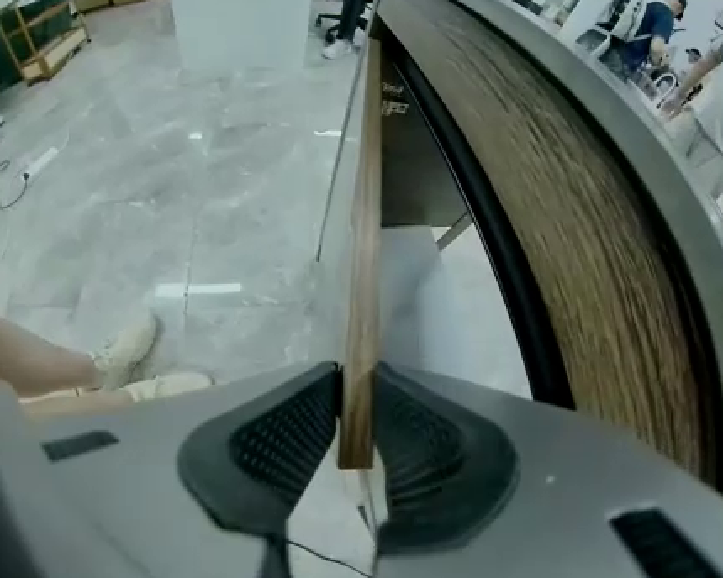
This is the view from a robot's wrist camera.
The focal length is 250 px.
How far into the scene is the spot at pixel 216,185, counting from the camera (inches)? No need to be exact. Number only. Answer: 32
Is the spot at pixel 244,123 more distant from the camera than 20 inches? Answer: Yes
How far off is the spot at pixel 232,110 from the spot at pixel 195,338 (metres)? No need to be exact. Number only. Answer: 1.03
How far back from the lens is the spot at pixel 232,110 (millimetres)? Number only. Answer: 942
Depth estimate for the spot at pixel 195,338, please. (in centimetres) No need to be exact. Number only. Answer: 67
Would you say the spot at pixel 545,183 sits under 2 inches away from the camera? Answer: No
